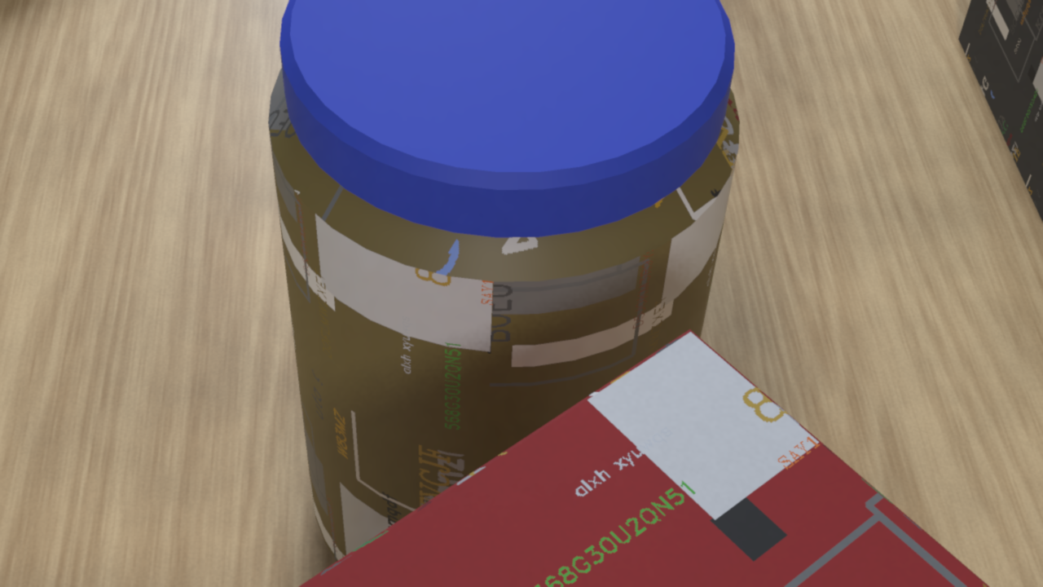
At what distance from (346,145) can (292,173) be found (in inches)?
0.88

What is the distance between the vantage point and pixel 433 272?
0.815 ft

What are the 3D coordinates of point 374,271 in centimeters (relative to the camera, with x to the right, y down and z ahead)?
(-2.5, -0.4, 25.5)

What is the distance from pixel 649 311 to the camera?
267 mm

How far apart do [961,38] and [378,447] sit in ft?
0.961

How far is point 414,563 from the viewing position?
162 mm

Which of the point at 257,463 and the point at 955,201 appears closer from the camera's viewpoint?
the point at 257,463

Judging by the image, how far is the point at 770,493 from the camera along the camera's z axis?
17.0 centimetres

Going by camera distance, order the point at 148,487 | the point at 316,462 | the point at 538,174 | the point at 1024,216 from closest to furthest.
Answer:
the point at 538,174 → the point at 316,462 → the point at 148,487 → the point at 1024,216

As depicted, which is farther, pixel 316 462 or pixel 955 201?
pixel 955 201

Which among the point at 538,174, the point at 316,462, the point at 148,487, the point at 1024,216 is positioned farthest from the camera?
the point at 1024,216

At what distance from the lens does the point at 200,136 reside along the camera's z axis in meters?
0.454

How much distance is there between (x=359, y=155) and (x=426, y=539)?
3.69 inches

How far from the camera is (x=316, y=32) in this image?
25.8 centimetres

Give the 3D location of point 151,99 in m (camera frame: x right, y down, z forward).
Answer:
(-0.116, -0.061, 0.464)

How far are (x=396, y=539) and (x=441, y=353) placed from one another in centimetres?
10.1

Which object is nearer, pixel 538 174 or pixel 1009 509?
pixel 538 174

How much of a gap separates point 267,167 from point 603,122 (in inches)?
8.65

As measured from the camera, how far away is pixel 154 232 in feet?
1.396

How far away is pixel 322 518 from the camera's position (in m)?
0.344

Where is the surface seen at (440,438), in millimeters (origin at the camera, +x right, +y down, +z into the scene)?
(-16, 28, 283)

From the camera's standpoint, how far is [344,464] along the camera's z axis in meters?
0.310

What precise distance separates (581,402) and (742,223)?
0.878ft
